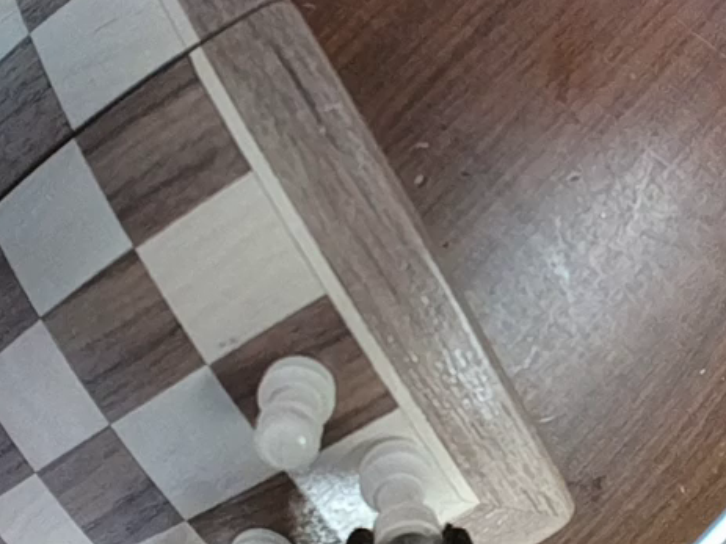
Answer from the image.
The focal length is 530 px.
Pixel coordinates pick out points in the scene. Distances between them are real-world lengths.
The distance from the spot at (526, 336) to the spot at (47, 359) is 12.2 cm.
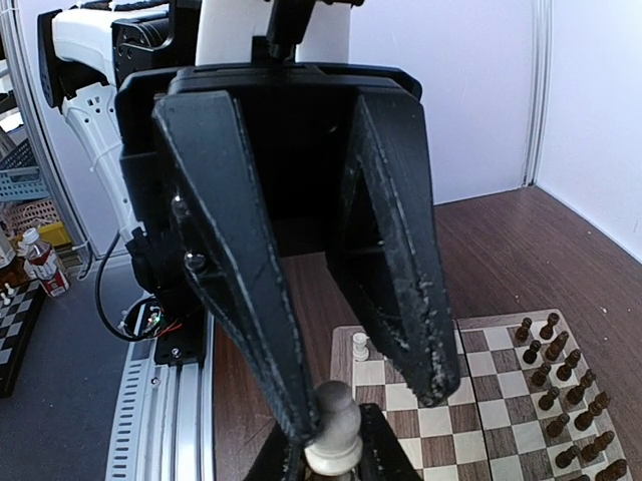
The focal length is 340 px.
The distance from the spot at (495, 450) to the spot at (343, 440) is 26.7 cm.
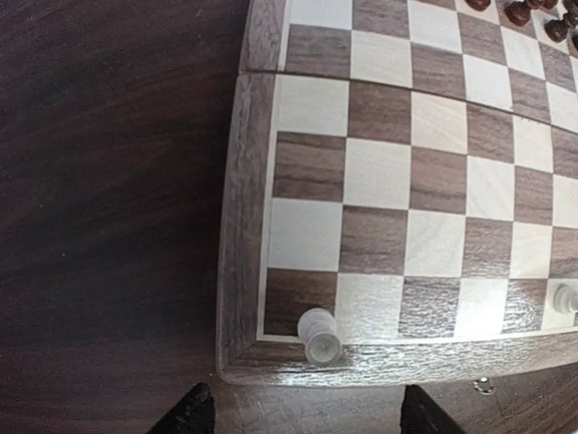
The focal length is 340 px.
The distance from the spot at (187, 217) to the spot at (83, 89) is 10.7 cm.
